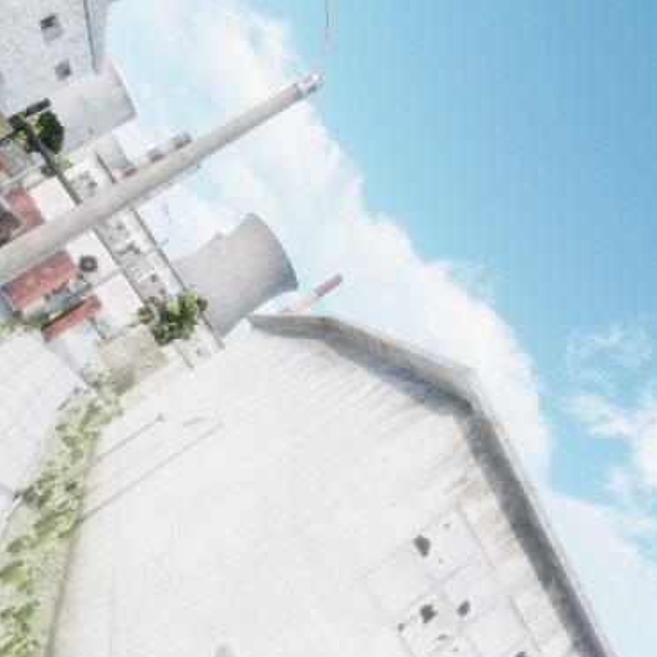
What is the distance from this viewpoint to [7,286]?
2512cm

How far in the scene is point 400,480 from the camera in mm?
8857

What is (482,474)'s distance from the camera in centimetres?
937

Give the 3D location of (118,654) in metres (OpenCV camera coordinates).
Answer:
(-3.05, 4.75, 7.63)

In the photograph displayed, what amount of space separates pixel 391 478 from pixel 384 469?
7.9 inches

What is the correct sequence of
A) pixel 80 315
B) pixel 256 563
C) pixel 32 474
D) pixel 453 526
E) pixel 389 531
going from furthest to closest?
pixel 80 315 → pixel 453 526 → pixel 32 474 → pixel 389 531 → pixel 256 563

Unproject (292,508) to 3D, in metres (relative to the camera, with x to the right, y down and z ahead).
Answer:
(-0.59, 2.97, 8.91)

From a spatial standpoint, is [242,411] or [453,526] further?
[453,526]

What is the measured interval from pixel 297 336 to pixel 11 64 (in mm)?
26163

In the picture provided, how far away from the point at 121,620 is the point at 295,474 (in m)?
3.68

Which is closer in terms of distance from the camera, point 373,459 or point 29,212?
point 373,459

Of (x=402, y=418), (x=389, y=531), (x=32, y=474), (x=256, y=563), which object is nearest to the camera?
(x=256, y=563)

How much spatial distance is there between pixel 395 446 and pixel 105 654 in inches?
212

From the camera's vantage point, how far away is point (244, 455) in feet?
39.6

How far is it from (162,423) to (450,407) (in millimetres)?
11833

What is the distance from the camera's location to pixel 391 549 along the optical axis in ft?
29.2

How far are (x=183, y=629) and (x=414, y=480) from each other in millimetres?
4186

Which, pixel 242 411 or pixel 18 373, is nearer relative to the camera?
pixel 242 411

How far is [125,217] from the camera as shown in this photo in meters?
63.3

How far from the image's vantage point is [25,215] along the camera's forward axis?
86.7 feet

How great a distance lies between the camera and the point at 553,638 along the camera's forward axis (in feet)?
33.4

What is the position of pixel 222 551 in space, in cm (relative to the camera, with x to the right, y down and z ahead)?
(-172, 365, 879)

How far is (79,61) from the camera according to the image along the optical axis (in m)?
38.2
